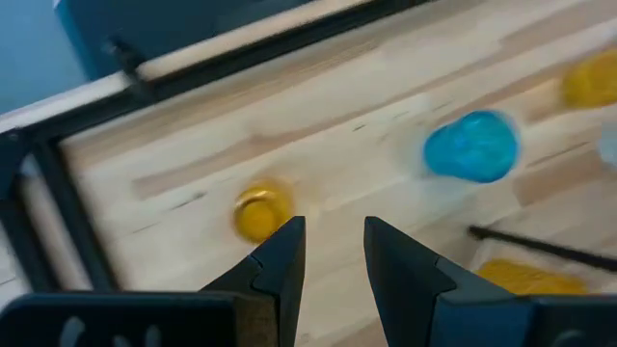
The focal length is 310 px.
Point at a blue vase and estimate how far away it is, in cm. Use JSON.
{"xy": [472, 146], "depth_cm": 28.6}
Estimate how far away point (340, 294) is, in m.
0.365
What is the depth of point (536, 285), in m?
0.259
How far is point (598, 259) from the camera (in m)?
0.221
